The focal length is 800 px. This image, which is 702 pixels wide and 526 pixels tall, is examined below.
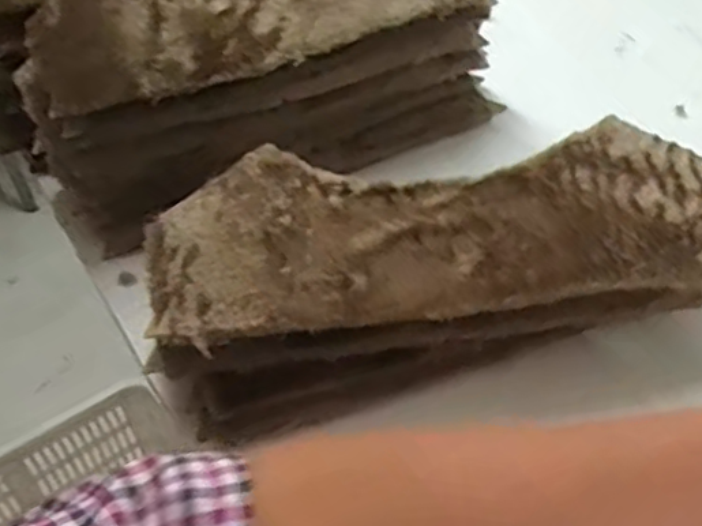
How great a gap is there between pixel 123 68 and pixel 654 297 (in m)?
0.383

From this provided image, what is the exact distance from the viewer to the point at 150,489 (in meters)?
0.271

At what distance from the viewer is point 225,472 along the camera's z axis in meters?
0.274

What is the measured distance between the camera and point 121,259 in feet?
1.951

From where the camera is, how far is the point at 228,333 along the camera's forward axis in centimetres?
44.9

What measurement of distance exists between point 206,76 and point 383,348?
0.246 metres

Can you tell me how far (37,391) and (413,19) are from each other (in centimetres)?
116.4

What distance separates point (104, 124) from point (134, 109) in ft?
0.074

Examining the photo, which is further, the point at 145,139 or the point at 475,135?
the point at 475,135

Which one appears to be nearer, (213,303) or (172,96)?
(213,303)

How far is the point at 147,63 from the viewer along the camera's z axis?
22.46 inches

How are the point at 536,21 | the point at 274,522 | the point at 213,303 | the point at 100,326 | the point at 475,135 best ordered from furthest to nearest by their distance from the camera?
the point at 100,326, the point at 536,21, the point at 475,135, the point at 213,303, the point at 274,522

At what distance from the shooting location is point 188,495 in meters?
0.262

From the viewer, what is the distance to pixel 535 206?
1.624ft

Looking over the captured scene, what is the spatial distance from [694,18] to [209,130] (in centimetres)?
52.0

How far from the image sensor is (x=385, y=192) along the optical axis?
0.508 meters

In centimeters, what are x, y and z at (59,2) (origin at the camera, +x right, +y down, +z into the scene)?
(-22.9, -20.5, 63.9)

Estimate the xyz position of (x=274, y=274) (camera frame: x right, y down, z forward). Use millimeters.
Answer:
(-43, 6, 461)

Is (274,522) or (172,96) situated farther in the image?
(172,96)

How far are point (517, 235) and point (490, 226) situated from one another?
0.017m

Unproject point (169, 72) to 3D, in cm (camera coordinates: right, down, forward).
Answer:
(-13.0, -13.7, 58.3)

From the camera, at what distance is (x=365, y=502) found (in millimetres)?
259

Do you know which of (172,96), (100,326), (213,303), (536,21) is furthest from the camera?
(100,326)
